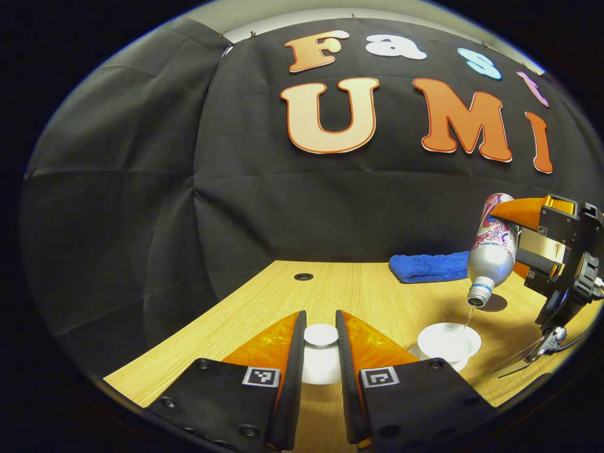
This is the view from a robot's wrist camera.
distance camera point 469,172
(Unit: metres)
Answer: 0.462 m.
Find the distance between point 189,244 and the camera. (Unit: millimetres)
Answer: 599 mm.
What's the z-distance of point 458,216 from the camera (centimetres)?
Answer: 51.6 cm.
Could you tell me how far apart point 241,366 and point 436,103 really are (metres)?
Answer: 0.781 m.
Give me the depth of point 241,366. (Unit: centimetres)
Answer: 6.6 cm.
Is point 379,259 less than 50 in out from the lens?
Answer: Yes.
